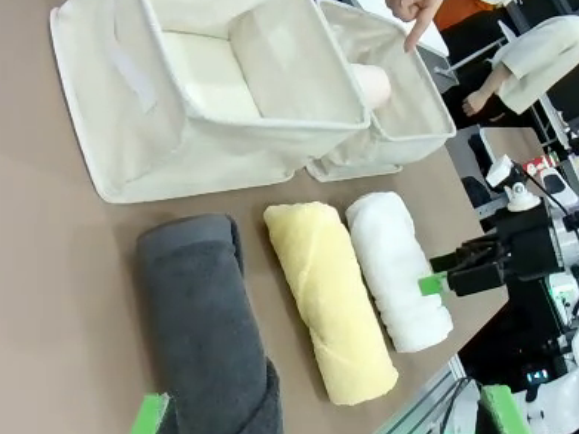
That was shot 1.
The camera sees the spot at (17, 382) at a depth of 33 cm.
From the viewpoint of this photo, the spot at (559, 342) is 197 cm away.
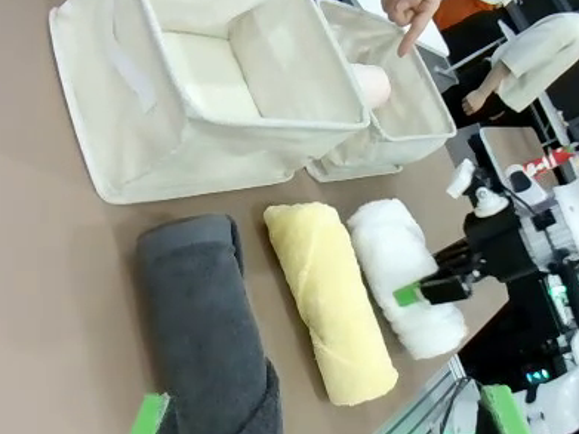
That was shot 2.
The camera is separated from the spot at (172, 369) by 39 cm.
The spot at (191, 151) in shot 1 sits 43 cm from the camera.
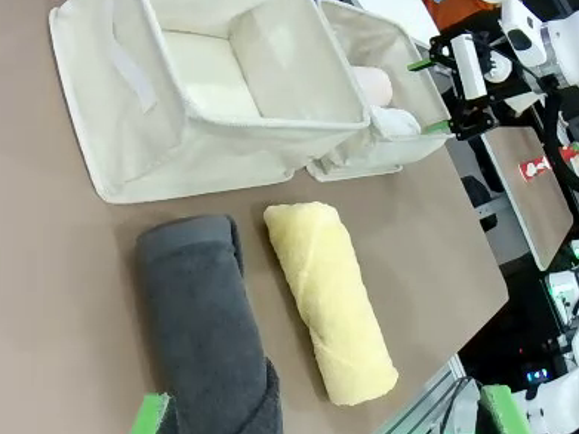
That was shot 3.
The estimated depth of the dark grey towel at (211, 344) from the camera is 39 cm.
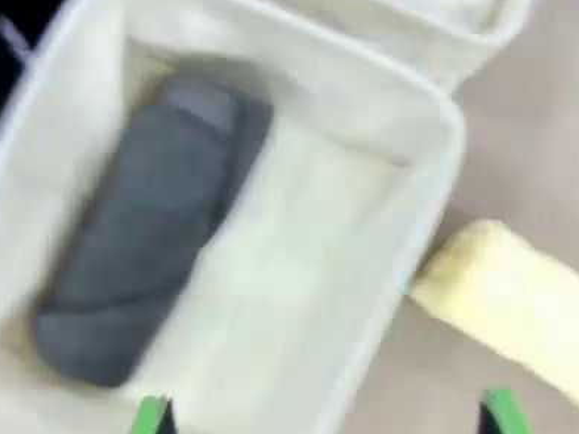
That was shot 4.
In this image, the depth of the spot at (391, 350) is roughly 39 cm.
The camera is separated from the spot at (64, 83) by 28 cm.
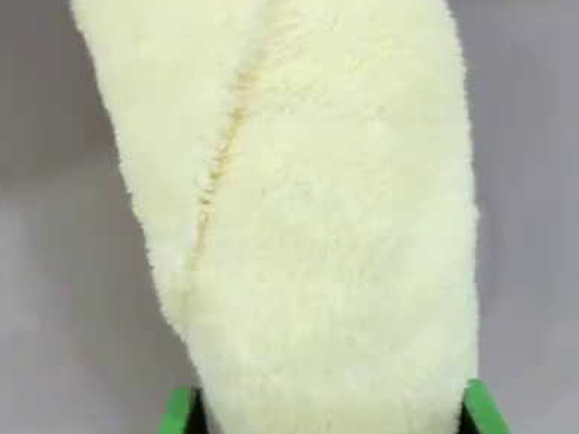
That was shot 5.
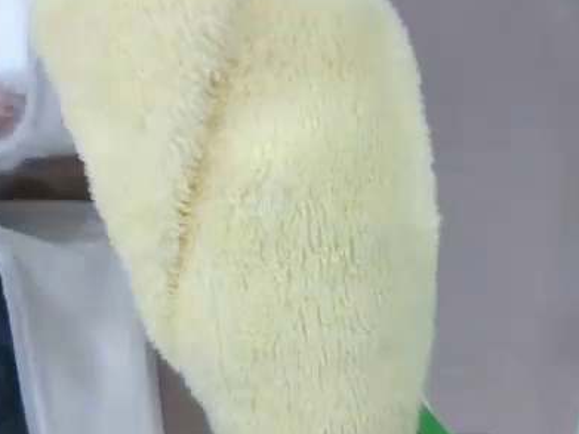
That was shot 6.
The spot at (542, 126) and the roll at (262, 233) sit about 27 cm from each other.
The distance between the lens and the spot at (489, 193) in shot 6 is 32 cm.
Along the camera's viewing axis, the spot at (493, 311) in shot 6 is 32 cm out.
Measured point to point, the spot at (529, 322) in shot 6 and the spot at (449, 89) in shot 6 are 16 cm apart.
